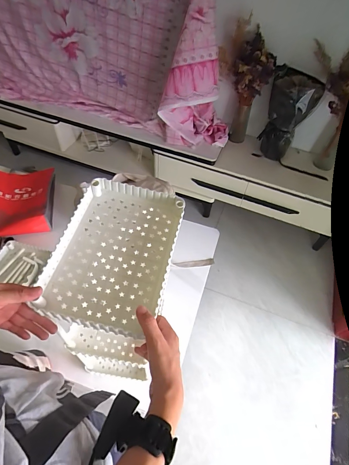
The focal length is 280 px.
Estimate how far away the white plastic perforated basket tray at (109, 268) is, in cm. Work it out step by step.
Opposite edges: (130, 184), (94, 324)
True span ≈ 26.3 cm
Span in the image = sqrt((130 - 94)^2 + (324 - 184)^2) = 145 px
Depth = focal length * true span / span in the image = 280 * 26.3 / 145 = 50.8 cm
